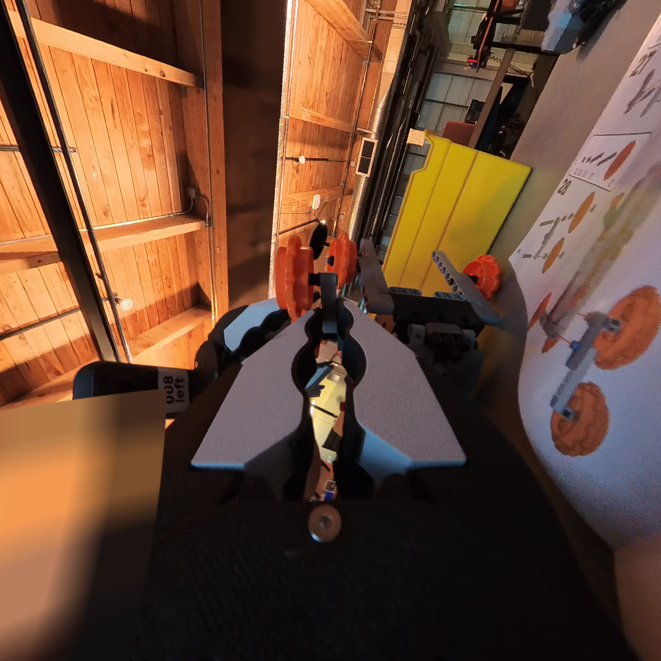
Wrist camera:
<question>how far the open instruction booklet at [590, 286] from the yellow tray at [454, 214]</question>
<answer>Around 243 millimetres.</answer>
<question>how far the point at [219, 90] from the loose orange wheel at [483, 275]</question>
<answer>Around 3355 millimetres.</answer>
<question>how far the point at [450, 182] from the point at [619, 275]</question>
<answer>Around 254 millimetres.</answer>
